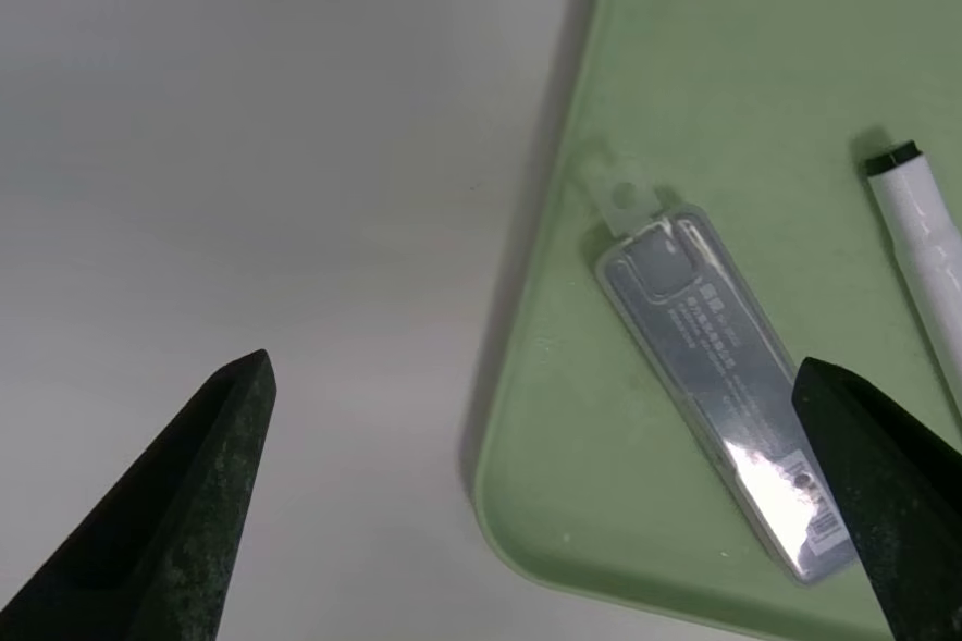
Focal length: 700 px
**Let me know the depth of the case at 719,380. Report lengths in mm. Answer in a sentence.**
Measured from the camera, the case at 719,380 is 215 mm away.

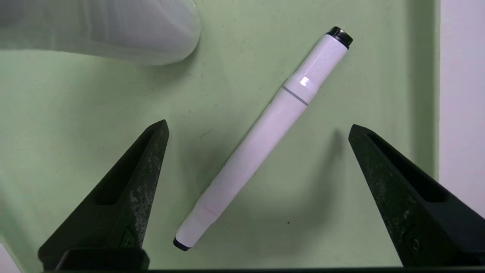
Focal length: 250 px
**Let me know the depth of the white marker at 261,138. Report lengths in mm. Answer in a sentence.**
Measured from the camera, the white marker at 261,138 is 128 mm away.

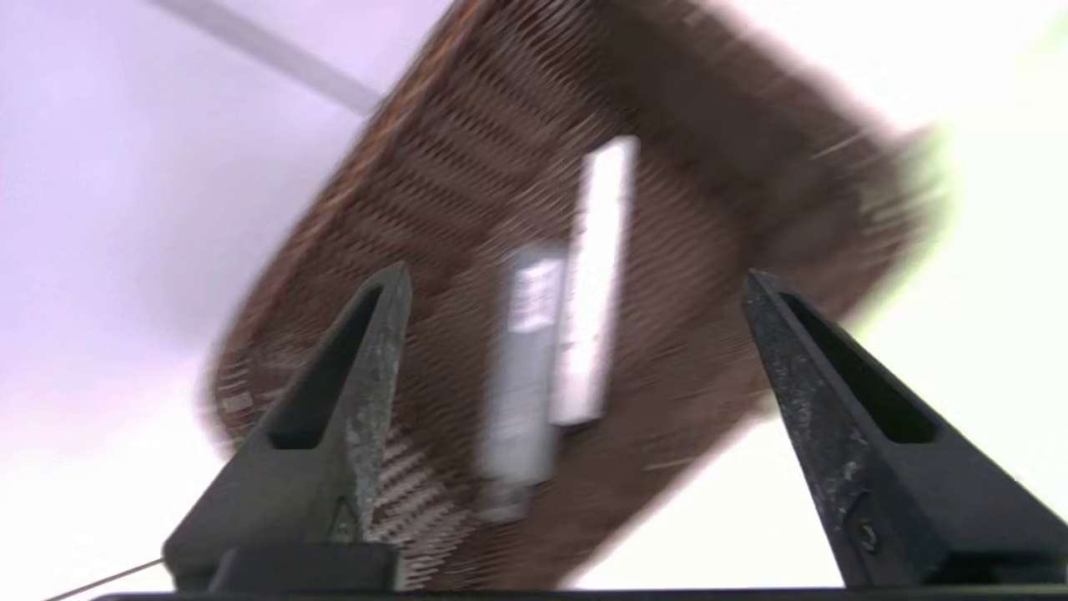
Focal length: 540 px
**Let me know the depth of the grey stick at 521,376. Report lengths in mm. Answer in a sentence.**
Measured from the camera, the grey stick at 521,376 is 292 mm away.

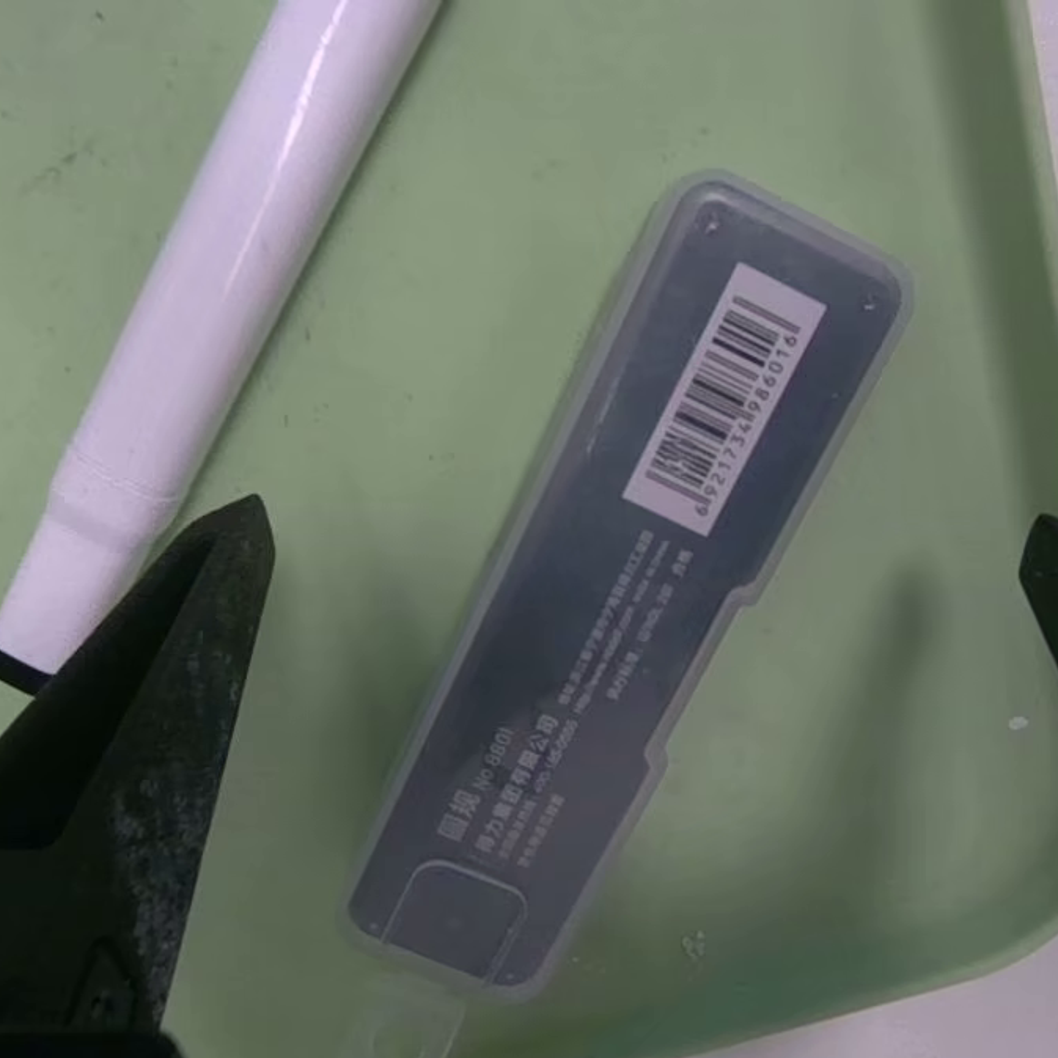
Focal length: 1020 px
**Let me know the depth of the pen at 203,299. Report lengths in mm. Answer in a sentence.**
Measured from the camera, the pen at 203,299 is 129 mm away.

